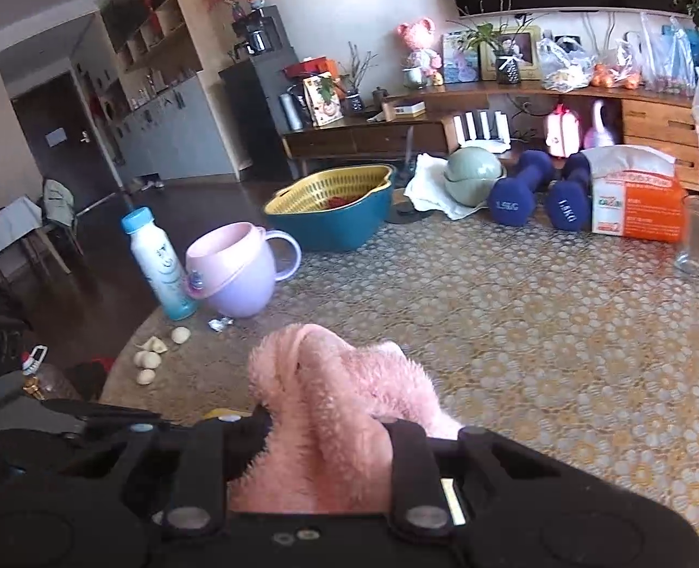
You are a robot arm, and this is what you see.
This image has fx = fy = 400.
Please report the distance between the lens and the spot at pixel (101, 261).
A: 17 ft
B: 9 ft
B

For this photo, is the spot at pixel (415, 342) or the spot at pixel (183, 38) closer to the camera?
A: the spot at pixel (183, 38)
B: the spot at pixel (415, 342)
B

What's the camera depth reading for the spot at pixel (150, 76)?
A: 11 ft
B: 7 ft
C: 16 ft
A

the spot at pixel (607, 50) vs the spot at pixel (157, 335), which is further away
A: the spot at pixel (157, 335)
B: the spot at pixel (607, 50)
B

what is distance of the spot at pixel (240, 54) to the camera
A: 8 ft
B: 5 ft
A

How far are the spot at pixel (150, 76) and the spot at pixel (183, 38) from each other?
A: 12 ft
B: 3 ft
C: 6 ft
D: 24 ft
B

